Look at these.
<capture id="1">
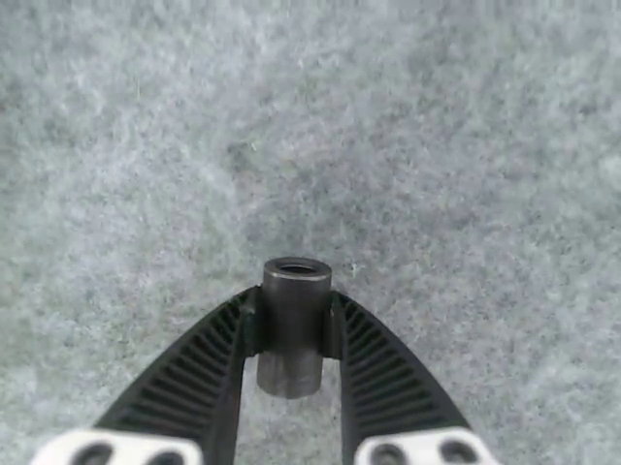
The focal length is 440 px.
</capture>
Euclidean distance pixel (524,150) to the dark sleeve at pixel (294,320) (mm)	95
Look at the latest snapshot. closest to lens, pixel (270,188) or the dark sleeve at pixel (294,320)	dark sleeve at pixel (294,320)
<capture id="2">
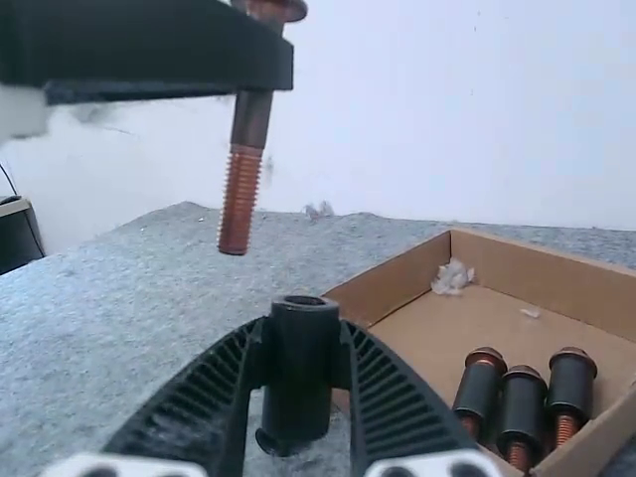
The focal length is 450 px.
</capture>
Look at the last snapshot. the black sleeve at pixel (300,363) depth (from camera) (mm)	116
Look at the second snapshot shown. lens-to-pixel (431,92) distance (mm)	429
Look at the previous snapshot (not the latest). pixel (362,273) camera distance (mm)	148
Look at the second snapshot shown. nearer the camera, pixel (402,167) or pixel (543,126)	pixel (543,126)
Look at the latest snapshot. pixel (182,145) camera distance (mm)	670
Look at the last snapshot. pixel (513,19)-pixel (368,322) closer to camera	pixel (368,322)
